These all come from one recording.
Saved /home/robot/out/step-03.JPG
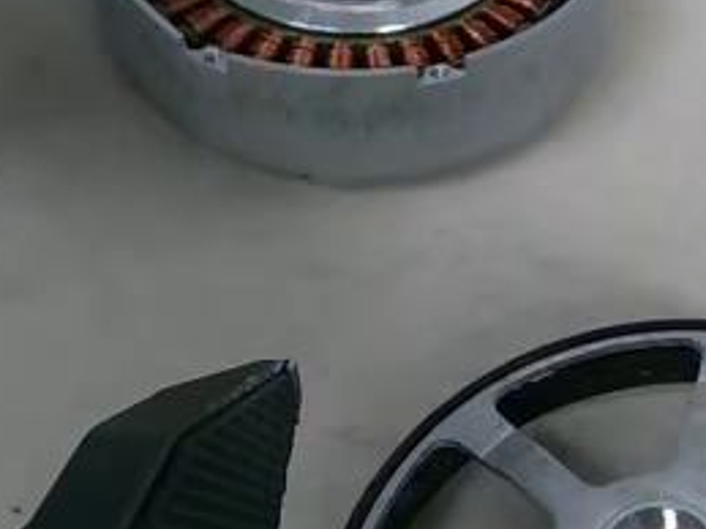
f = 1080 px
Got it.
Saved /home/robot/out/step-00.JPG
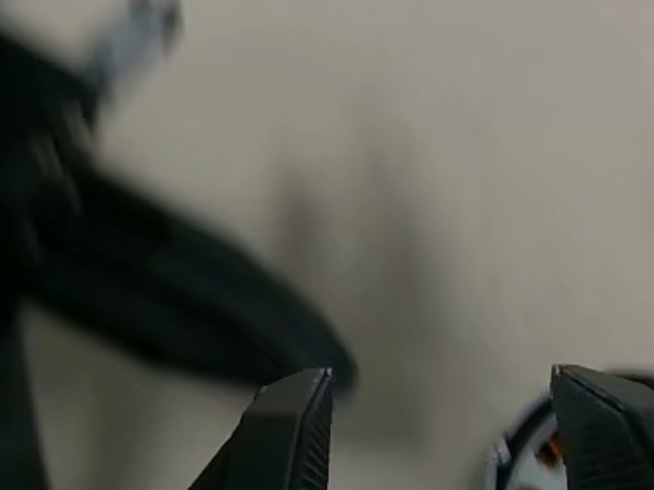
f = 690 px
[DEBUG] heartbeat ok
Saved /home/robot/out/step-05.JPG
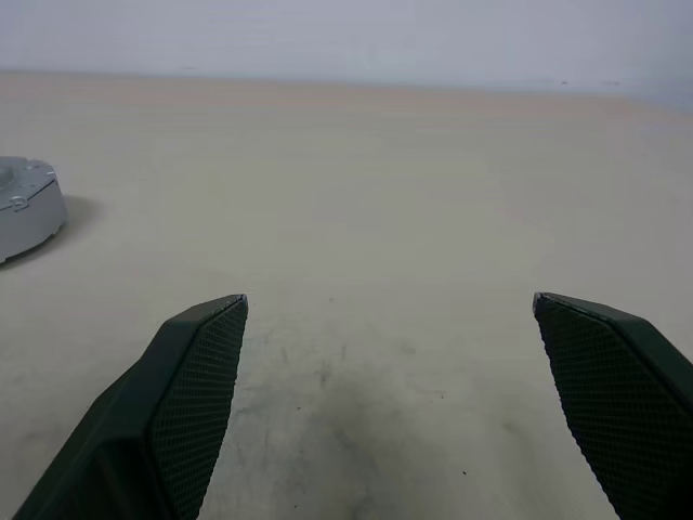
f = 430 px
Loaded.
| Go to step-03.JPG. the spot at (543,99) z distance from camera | 180 mm |
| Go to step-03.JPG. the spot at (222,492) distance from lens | 84 mm |
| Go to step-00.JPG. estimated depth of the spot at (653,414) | 72 mm |
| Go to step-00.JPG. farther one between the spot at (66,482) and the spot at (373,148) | the spot at (373,148) |
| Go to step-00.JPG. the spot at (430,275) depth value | 229 mm |
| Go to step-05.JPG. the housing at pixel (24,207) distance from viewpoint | 196 mm |
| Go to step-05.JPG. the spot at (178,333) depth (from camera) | 74 mm |
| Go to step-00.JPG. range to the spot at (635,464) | 68 mm |
